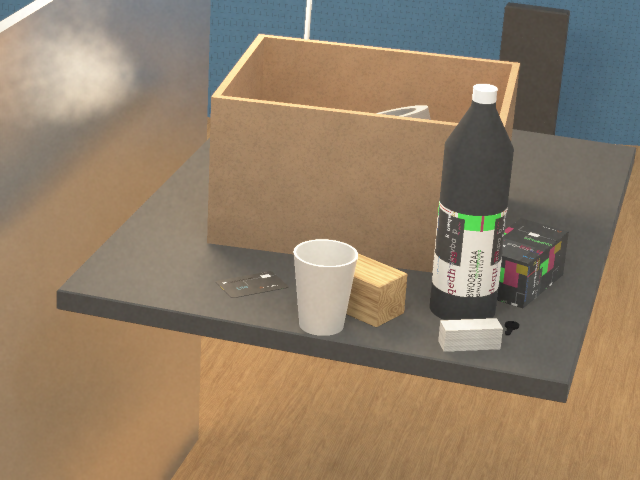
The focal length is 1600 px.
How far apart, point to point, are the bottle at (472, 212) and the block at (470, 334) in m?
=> 0.15
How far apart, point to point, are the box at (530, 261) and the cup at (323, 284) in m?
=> 0.30
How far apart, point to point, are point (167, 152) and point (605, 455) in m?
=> 1.14
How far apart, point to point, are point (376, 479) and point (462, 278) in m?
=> 1.14
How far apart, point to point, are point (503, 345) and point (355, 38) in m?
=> 2.83
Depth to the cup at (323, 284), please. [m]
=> 2.01
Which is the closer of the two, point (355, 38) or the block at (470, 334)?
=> block at (470, 334)
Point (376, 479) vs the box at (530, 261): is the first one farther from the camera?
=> yes
